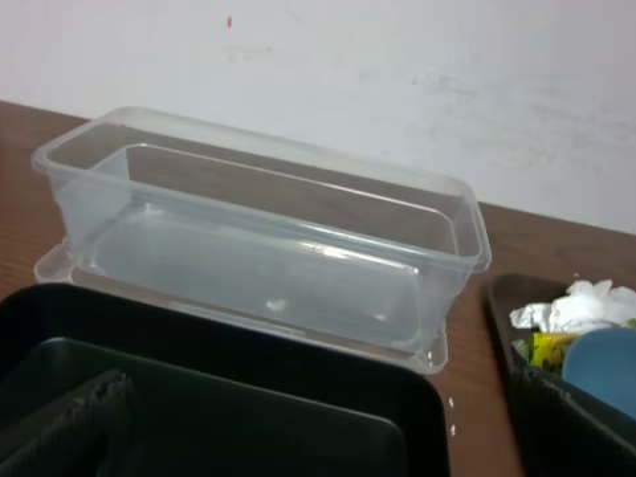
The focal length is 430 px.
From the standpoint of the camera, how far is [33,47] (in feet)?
1.906

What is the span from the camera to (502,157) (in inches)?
22.84

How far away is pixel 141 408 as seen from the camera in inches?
10.19

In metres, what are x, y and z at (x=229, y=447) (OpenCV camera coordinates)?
(-0.051, 0.121, 0.249)

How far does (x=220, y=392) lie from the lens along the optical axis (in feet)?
0.912

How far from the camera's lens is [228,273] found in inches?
12.65

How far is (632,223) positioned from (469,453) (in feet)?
1.669

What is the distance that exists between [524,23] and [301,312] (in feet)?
1.420

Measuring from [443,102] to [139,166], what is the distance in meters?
0.376

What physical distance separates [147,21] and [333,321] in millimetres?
463

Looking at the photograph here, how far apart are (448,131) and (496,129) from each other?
61 mm

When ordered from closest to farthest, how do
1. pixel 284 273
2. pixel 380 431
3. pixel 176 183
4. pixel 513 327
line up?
pixel 380 431
pixel 284 273
pixel 513 327
pixel 176 183

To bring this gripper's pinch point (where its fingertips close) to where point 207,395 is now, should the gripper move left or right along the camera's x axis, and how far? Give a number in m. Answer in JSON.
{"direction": "left", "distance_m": 0.070}

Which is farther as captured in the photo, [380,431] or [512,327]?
[512,327]

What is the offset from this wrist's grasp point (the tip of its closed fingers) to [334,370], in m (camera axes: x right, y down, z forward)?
(0.011, 0.050, 0.178)

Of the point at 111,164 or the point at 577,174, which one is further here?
the point at 577,174

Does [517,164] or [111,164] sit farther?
[517,164]

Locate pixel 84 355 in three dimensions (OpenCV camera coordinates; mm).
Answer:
(-155, 78, 283)

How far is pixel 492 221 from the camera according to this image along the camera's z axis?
56.8 cm

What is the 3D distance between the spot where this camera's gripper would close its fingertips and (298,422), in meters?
0.193

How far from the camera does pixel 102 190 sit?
30.0 centimetres

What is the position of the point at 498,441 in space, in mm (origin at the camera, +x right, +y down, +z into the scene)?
(121, 137, 286)

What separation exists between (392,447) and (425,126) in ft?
1.394

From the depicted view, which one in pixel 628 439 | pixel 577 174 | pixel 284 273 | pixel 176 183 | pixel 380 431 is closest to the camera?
pixel 628 439

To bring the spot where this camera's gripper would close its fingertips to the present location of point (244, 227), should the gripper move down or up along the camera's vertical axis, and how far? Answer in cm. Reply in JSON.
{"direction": "up", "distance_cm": 4.1}

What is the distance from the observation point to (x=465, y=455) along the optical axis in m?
0.273

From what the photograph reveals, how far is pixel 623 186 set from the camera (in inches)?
22.88
